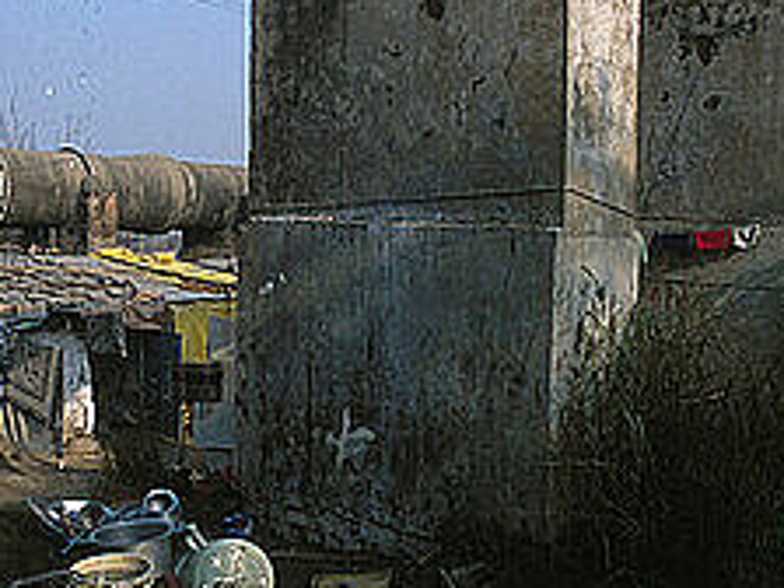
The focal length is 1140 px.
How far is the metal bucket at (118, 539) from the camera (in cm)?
443.8
